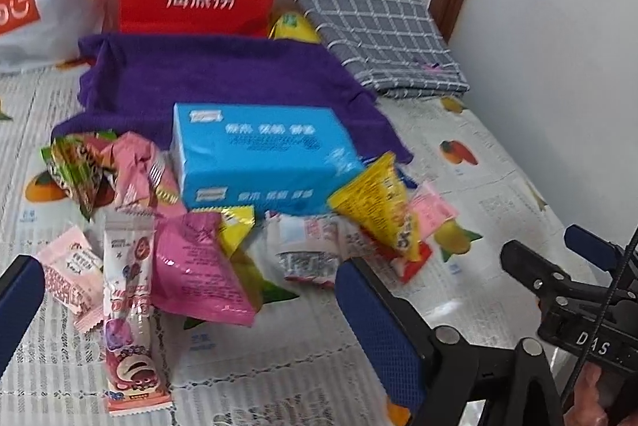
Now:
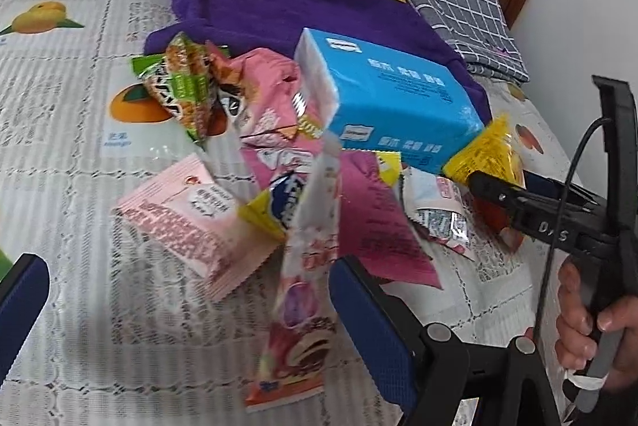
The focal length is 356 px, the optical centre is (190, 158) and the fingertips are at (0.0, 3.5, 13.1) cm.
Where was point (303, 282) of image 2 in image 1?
[114, 319]
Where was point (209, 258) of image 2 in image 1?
[76, 303]
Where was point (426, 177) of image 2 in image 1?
[295, 221]
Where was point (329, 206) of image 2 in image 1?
[132, 266]
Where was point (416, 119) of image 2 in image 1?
[269, 174]
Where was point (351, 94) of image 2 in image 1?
[198, 164]
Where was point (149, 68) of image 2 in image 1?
[47, 159]
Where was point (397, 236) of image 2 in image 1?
[210, 284]
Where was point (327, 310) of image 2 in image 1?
[141, 340]
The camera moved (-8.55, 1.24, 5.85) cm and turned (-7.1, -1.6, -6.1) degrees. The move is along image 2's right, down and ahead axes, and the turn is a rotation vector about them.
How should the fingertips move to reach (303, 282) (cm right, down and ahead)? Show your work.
Match in image 1: (114, 319)
Lens distortion: too large to triangulate
Depth ≈ 12.3 cm
Right of the camera ≈ 4.2 cm
Down from the camera ≈ 4.6 cm
Offset = (right, down, depth) − fingertips = (4.2, 4.6, 12.3) − (0.0, 3.5, 13.1) = (4.2, 1.1, -0.8) cm
Between the fingers? maybe
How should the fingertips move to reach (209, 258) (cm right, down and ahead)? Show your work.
Match in image 1: (76, 303)
Lens distortion: too large to triangulate
Depth ≈ 16.5 cm
Right of the camera ≈ 0.9 cm
Down from the camera ≈ 4.8 cm
Offset = (right, down, depth) − fingertips = (0.9, 4.8, 16.5) − (0.0, 3.5, 13.1) = (0.9, 1.3, 3.4) cm
Between the fingers? no
